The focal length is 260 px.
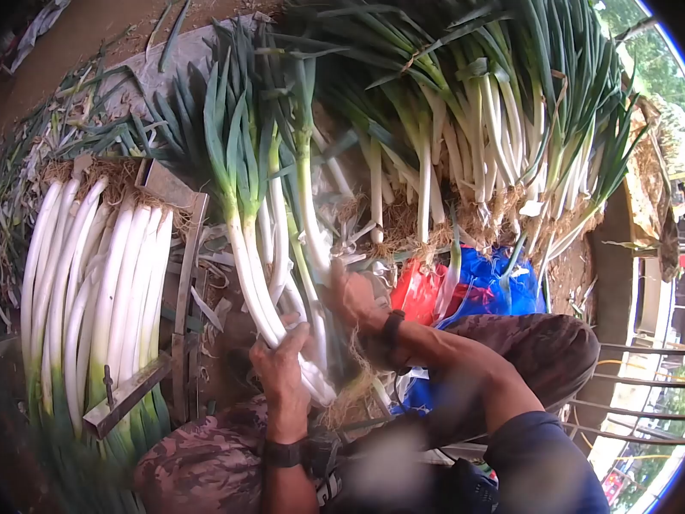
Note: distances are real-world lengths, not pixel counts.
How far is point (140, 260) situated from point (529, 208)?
2.675ft

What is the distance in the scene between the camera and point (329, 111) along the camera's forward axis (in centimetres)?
65.5

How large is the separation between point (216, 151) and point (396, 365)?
0.624m

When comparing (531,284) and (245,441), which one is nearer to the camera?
(245,441)

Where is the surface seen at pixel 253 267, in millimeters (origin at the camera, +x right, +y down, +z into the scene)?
(-131, 15, 370)

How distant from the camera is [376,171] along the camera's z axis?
25.12 inches

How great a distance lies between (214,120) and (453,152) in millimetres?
577

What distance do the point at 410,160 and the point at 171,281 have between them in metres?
0.672

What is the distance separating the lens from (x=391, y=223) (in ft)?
2.194

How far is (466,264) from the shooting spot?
672 millimetres

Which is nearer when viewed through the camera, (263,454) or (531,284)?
(263,454)

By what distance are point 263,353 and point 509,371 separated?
0.339m

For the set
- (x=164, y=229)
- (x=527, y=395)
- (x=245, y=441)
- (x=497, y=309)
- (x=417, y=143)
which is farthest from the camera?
(x=497, y=309)

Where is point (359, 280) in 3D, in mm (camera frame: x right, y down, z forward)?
(29, 41, 455)

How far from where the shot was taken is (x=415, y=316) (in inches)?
26.94

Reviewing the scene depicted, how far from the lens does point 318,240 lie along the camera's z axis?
0.482 m

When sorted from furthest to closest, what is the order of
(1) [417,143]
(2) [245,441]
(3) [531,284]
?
(3) [531,284] → (1) [417,143] → (2) [245,441]

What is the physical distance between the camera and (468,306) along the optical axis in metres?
0.670

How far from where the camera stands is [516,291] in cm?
68.6

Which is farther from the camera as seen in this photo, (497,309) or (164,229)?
(497,309)

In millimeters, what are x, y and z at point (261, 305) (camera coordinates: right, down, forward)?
(-109, 66, 340)

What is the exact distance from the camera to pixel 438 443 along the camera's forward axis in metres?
0.328

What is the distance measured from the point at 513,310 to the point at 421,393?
1.192ft
